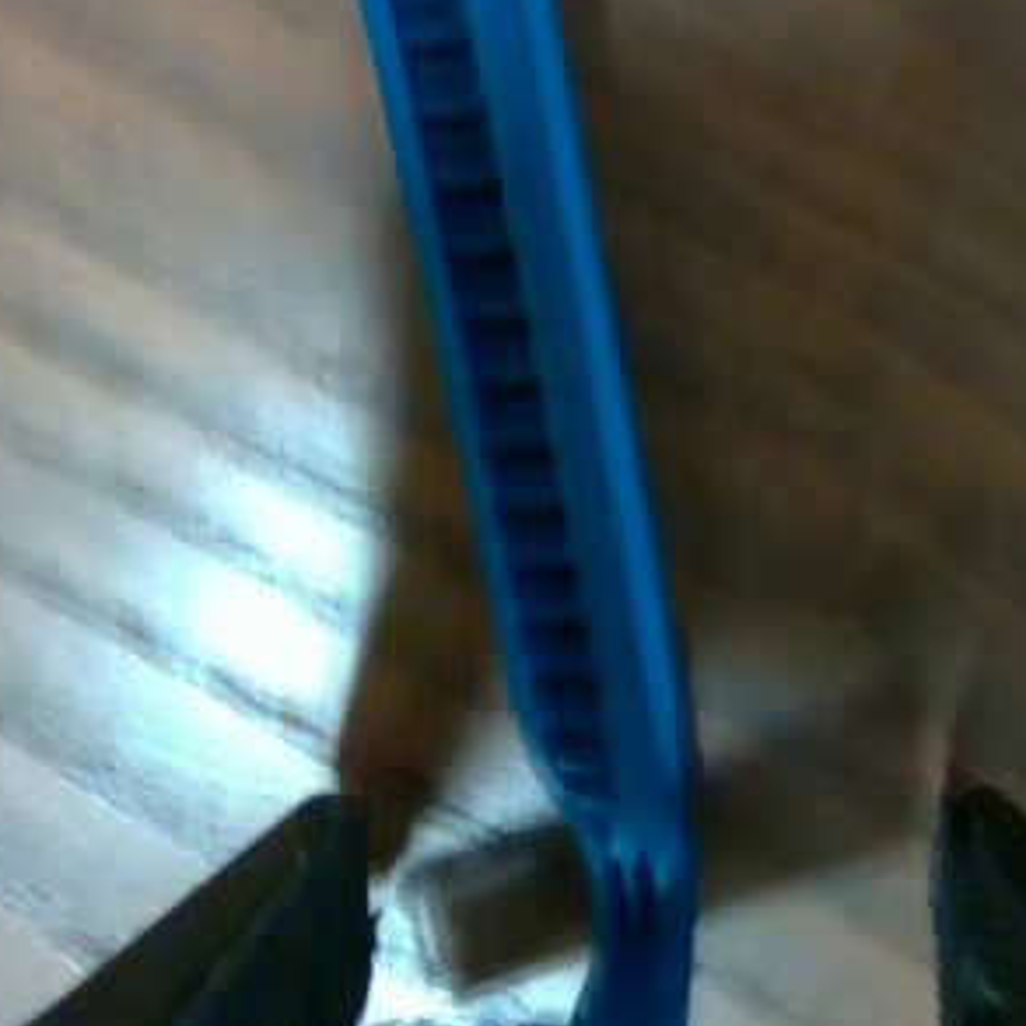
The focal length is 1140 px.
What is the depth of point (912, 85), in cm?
8.1
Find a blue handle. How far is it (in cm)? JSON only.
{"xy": [586, 744], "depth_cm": 9.2}
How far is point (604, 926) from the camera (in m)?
0.10
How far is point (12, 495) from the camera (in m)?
0.09
